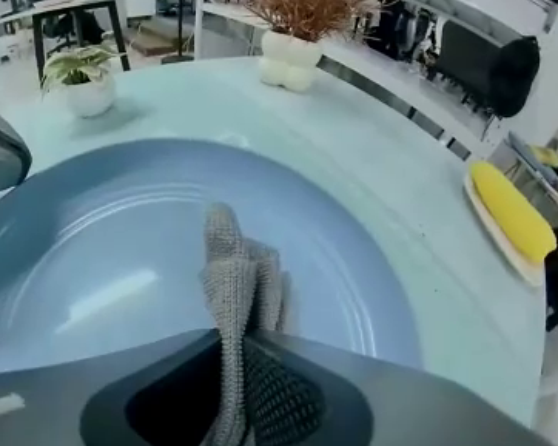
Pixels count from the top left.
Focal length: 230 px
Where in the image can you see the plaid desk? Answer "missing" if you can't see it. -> missing
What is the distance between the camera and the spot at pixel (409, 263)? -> Maybe 0.188 metres.
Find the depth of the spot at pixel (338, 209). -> 0.152 metres from the camera.
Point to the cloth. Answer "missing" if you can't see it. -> (236, 261)
